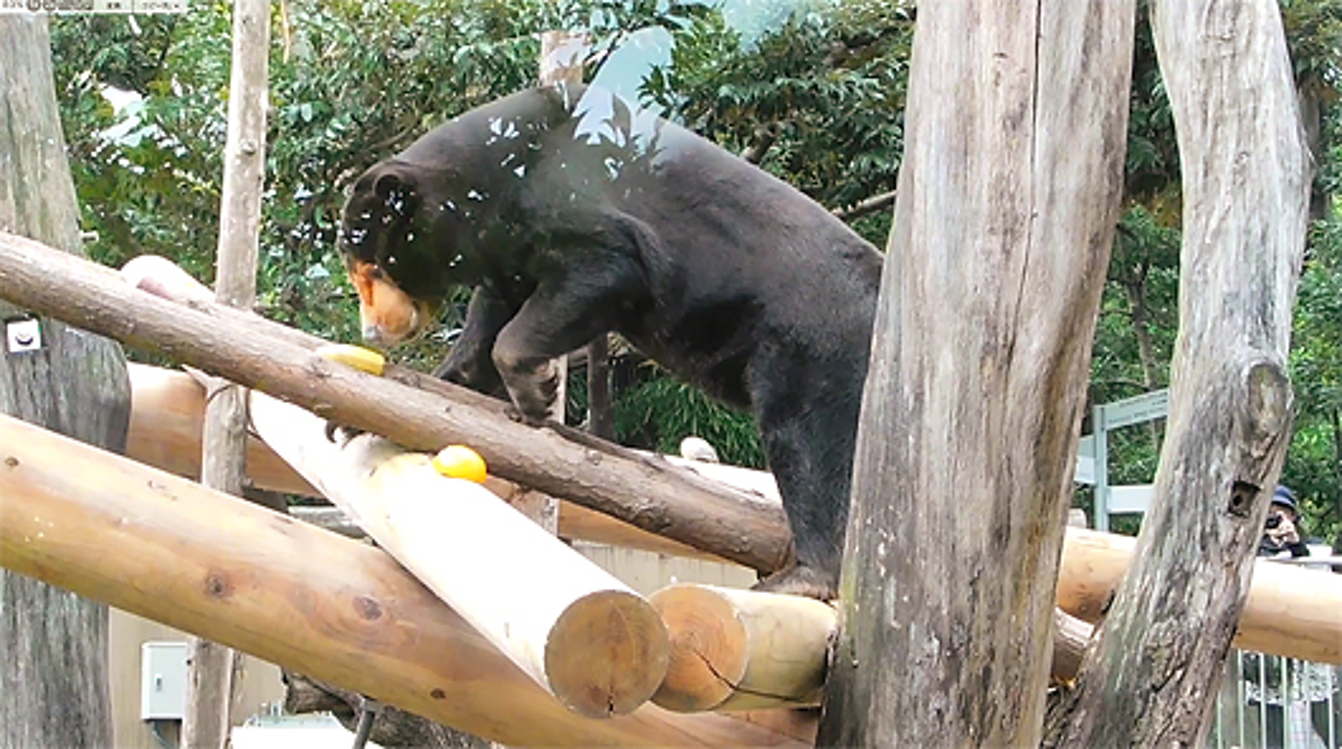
Input: I want to know how far the black sun bear at (x=629, y=274) is from the wooden post at (x=484, y=565). [centimetres] Roughly is fine. Don't use digits.
Output: one hundred nineteen centimetres
Input: Between the surface at (x=1229, y=175) and the wooden post at (x=484, y=565), what's closest to the camera?
Output: the wooden post at (x=484, y=565)
Input: How far is the black sun bear from me, looking through this camera? [centimetres] Roughly is fine. Don't use digits.
Output: four hundred thirty-three centimetres
Input: I'd like the distance from the camera to the surface at (x=522, y=137). [centimetres] Roughly is fine. Don't use digits.
Output: four hundred thirty-six centimetres
Input: How far away from the viewer does the surface at (x=1074, y=593) sit? [centimetres] Roughly is fine. Don't use digits.
Output: four hundred forty-one centimetres
Input: The surface at (x=1229, y=175) from the surface at (x=745, y=221), distance? [centimetres] Roughly is fine. Don't use digits.
Output: one hundred one centimetres
Input: What depth does the camera see the surface at (x=745, y=221) at? [centimetres] Roughly is fine. Don't use digits.
Output: four hundred thirty-five centimetres
Input: If you stretched a string from the surface at (x=1074, y=593) straight to the surface at (x=522, y=137), how long would it be? [centimetres] Roughly is fine. Don't use digits.
Output: one hundred forty-seven centimetres
